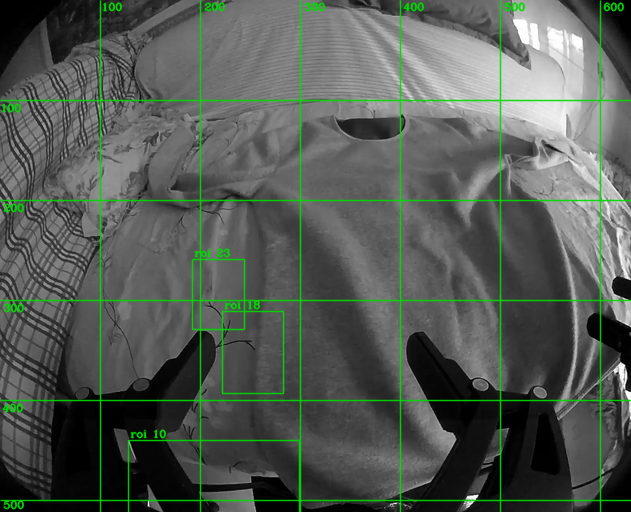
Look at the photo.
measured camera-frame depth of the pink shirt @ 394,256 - 24.7 cm
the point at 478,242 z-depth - 24.6 cm
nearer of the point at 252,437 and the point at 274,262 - the point at 252,437
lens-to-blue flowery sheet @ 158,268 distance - 28.6 cm
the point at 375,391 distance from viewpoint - 16.7 cm
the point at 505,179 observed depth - 29.2 cm
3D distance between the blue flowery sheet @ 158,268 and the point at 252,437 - 24.6 cm
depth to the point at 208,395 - 18.0 cm
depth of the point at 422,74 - 43.4 cm
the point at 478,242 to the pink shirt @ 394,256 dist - 11.6 cm
